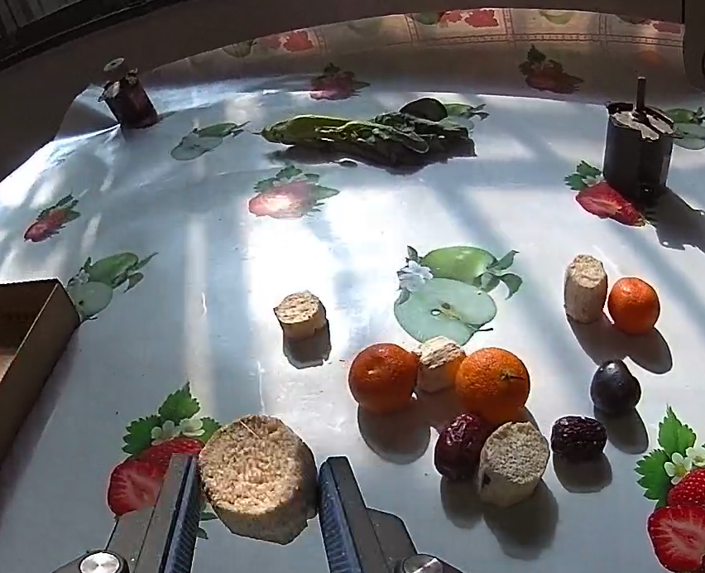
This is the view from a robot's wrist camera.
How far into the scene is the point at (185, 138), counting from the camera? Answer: 566 mm
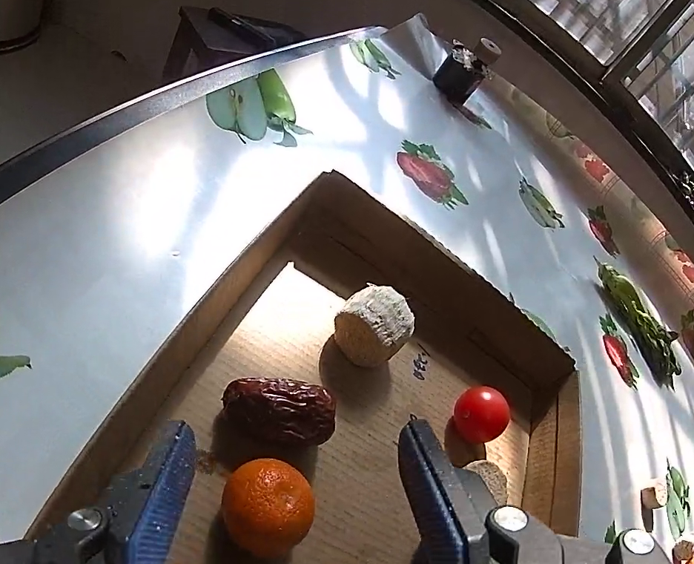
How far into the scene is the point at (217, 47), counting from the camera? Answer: 920 mm
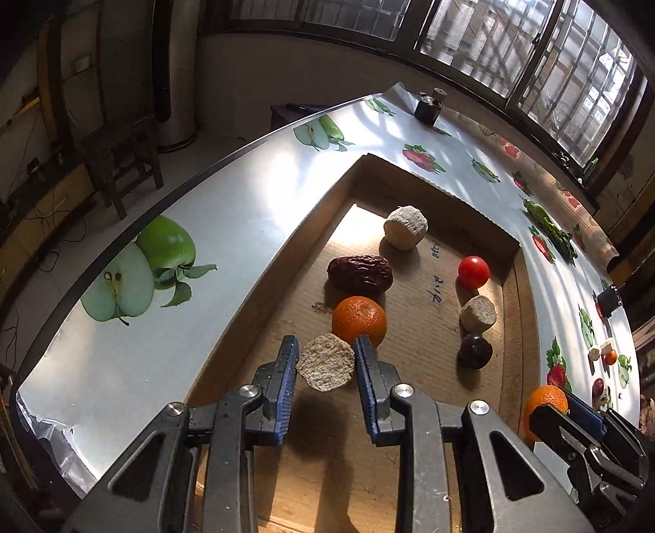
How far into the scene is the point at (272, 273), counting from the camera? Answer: 138 mm
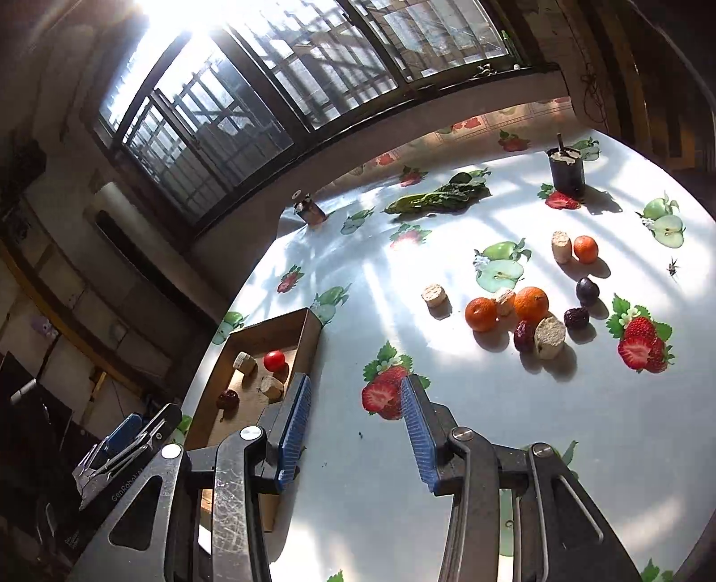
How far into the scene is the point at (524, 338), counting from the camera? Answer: 208 mm
